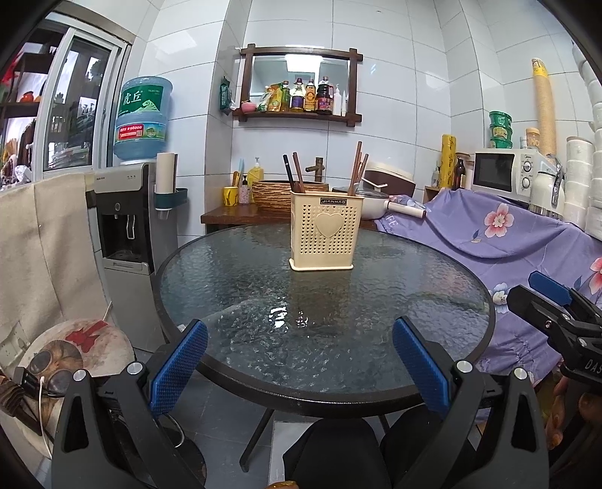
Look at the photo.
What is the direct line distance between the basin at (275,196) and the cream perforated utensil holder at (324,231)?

Straight line: 60.3 cm.

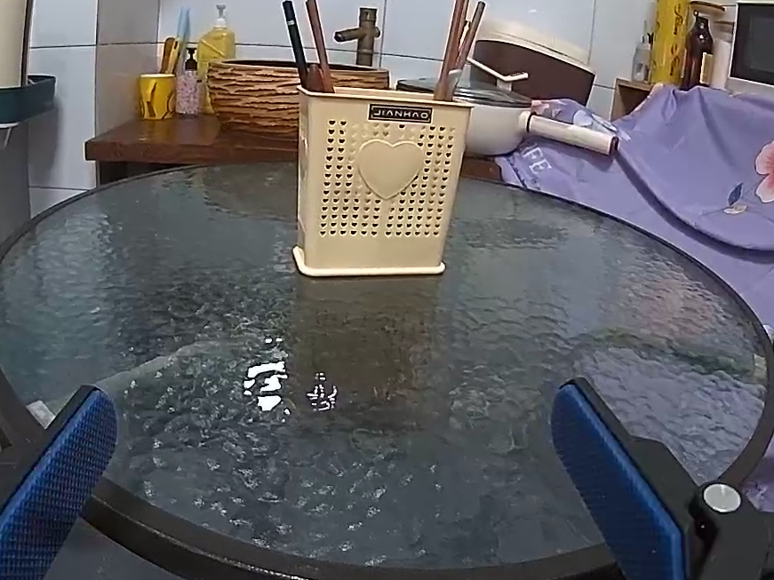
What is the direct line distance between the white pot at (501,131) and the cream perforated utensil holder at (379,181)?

Straight line: 63.0 cm.

